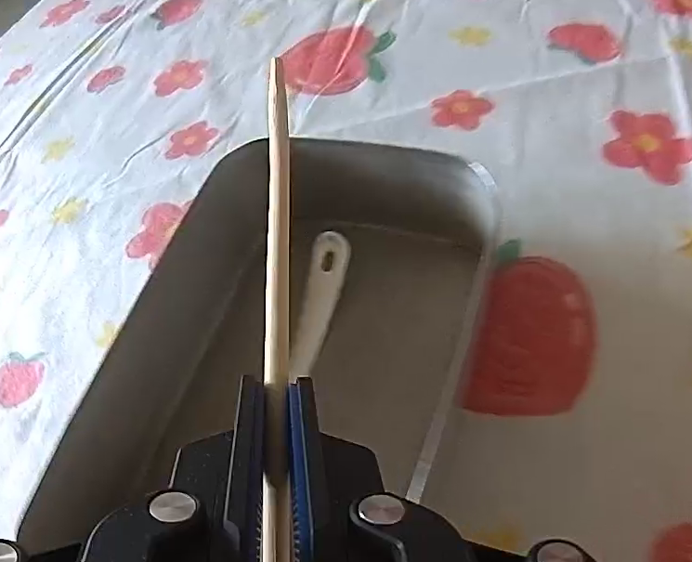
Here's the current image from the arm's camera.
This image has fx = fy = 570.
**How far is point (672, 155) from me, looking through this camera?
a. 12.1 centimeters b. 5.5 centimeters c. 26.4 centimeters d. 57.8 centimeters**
c

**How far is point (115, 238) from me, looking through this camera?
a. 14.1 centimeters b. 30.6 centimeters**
b

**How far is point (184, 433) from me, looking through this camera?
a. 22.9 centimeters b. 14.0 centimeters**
a

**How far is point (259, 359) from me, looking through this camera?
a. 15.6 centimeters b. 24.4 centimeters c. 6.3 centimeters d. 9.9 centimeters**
b

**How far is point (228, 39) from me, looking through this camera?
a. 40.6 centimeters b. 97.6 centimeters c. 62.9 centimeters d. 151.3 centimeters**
a

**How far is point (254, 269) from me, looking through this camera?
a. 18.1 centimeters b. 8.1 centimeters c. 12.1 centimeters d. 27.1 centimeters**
d

